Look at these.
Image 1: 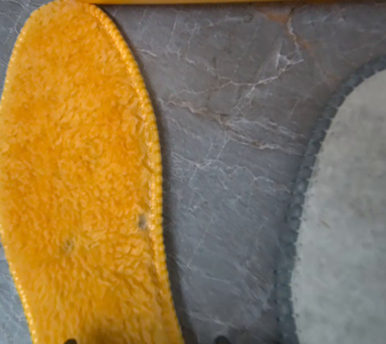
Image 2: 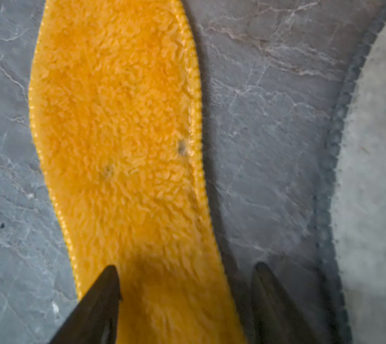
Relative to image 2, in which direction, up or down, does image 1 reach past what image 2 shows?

Up.

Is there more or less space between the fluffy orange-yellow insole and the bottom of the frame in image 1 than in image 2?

Less.

